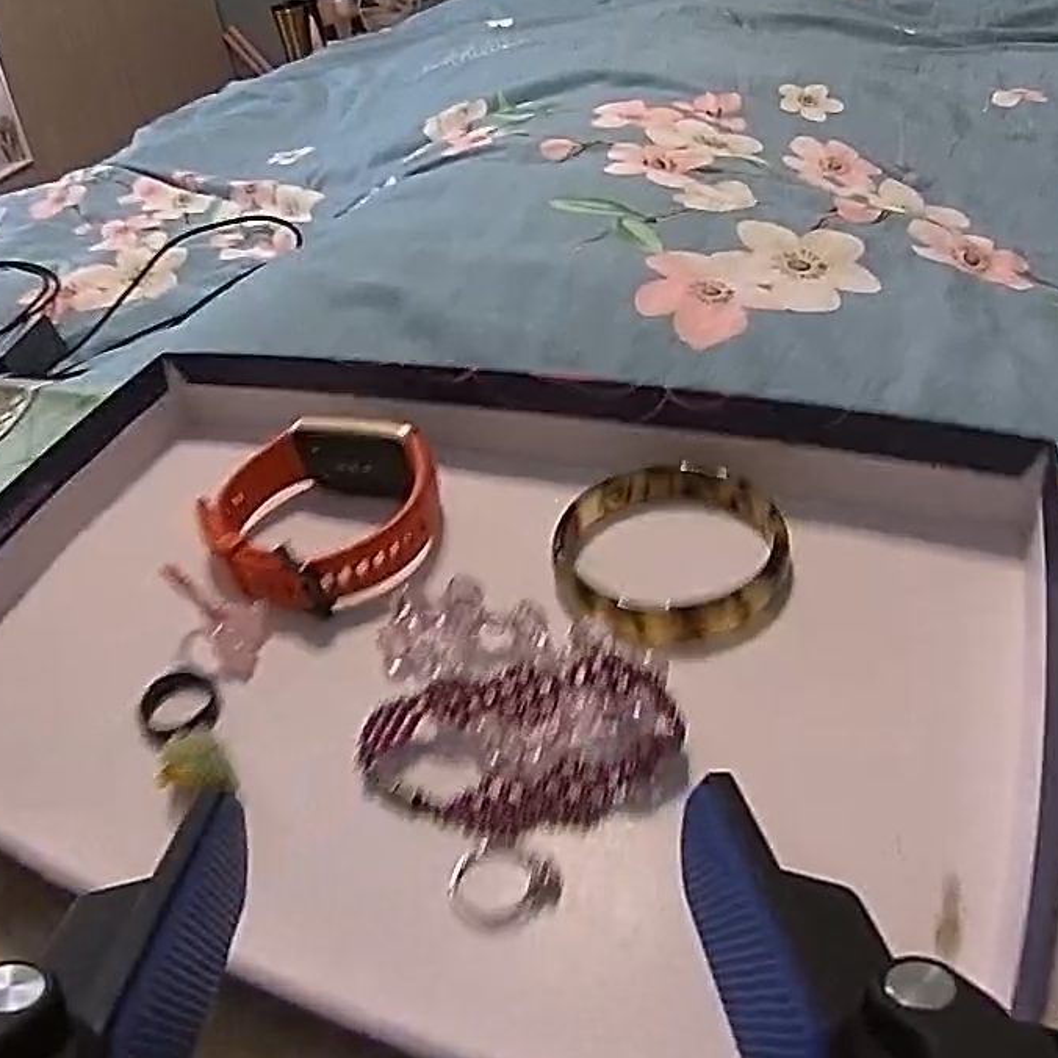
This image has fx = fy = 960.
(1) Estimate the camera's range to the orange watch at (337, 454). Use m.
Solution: 0.288 m
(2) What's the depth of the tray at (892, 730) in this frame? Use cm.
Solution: 19.5 cm
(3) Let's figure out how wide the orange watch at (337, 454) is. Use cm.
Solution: 6.6 cm
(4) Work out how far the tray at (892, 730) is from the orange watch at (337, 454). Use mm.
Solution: 176 mm
